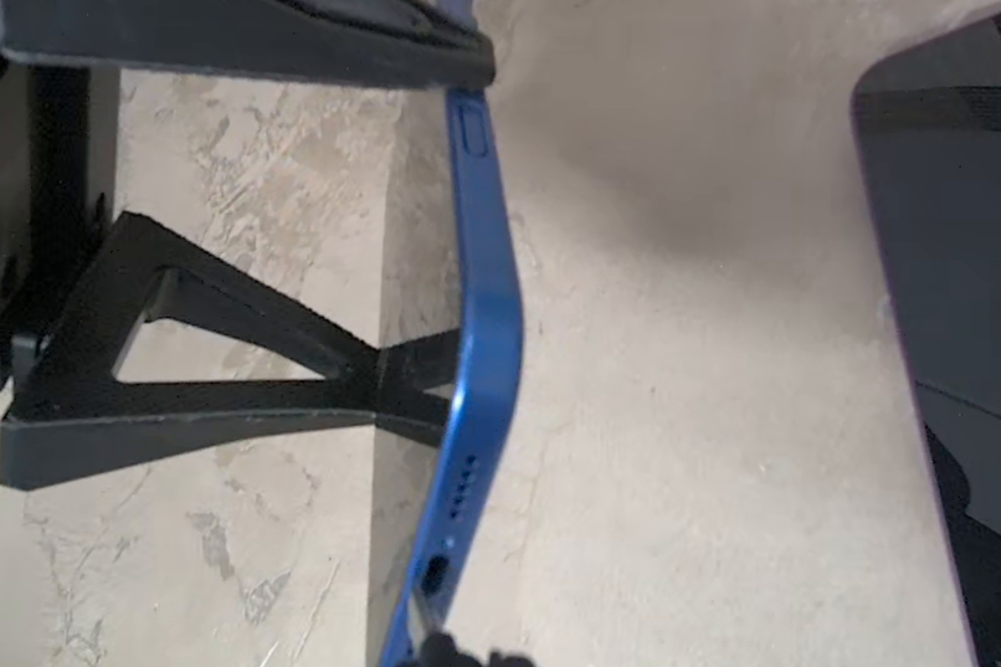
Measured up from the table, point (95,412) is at 0.132 m.
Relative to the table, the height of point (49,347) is 0.137 m.
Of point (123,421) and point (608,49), point (123,421) is higher.
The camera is 0.211 m above the table.
